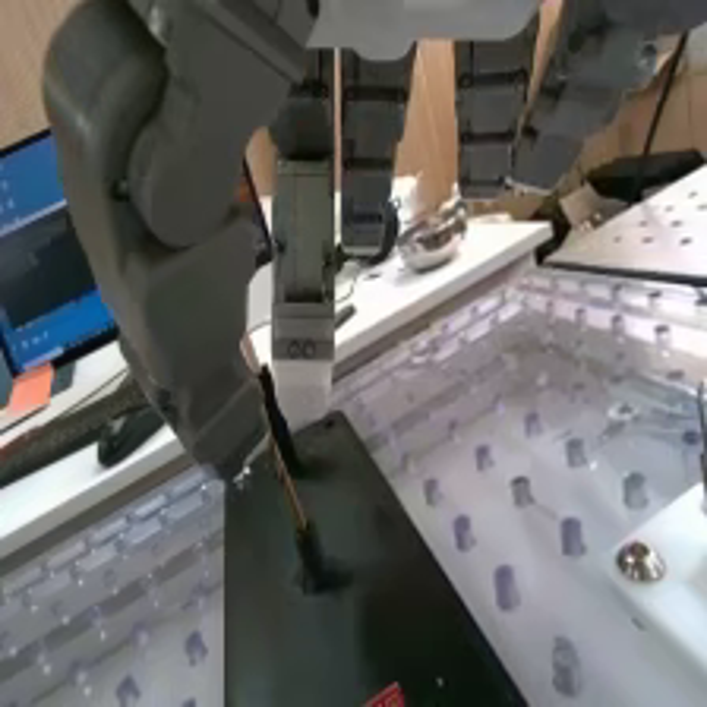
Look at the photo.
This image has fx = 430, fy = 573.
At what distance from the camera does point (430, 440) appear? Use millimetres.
Approximately 205 mm.

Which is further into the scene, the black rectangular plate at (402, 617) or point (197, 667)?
Looks like point (197, 667).

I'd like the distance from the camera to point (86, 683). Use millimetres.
Roughly 164 mm from the viewpoint.

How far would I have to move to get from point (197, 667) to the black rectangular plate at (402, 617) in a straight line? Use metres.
Roughly 0.079 m in a straight line.

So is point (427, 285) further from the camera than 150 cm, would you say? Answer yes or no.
no

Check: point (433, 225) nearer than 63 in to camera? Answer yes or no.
yes

